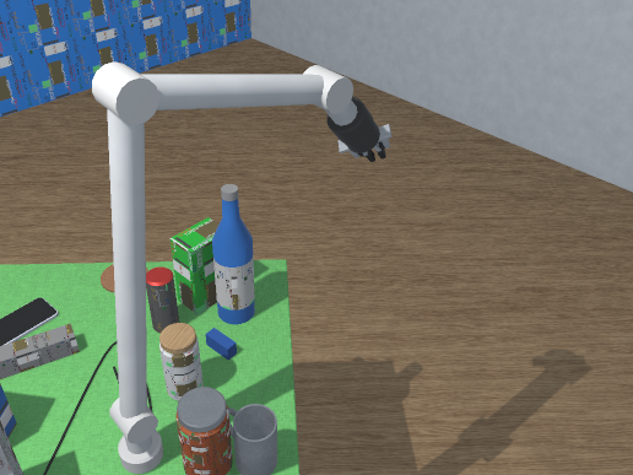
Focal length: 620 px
Question: What's the length of the vector from the can at pixel (162, 297) to the surface at (124, 185)?
Answer: My estimate is 484 millimetres.

Question: What's the length of the vector from the box at pixel (33, 351) to the bottle at pixel (233, 262)?
Answer: My estimate is 398 millimetres.

Question: What's the length of the vector from the surface at (244, 463) to the jar at pixel (204, 435)?
Answer: My estimate is 108 millimetres.

Question: What's the length of the vector from the surface at (206, 327) to the surface at (168, 306)?
Answer: My estimate is 100 millimetres.

Question: What's the length of the vector from the surface at (6, 318) to the surface at (384, 316)?
Answer: My estimate is 1463 millimetres.

